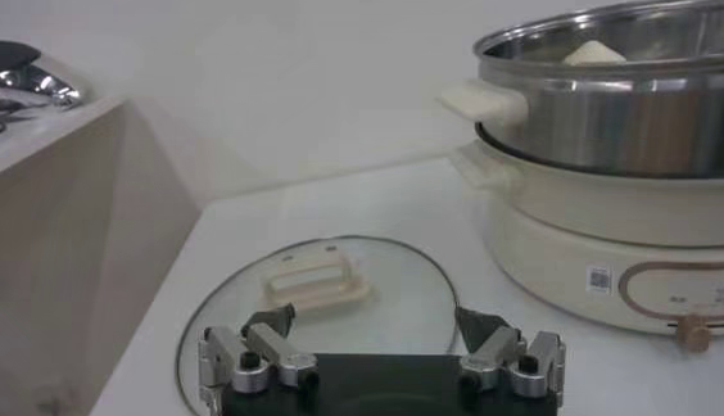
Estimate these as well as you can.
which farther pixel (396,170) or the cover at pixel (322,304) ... Pixel (396,170)
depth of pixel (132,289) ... 0.824 m
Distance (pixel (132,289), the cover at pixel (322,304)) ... 0.591 m
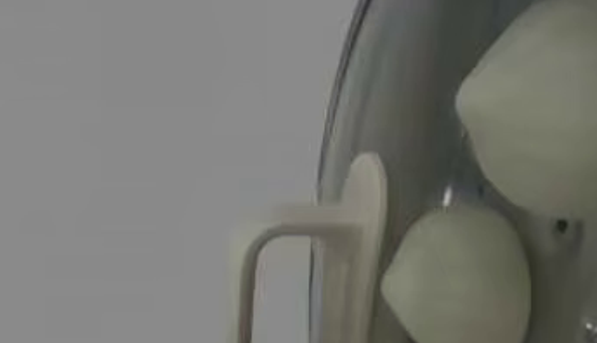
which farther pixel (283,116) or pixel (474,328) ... Pixel (283,116)
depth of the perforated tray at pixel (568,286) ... 0.231 m
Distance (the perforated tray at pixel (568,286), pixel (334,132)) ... 0.126 m
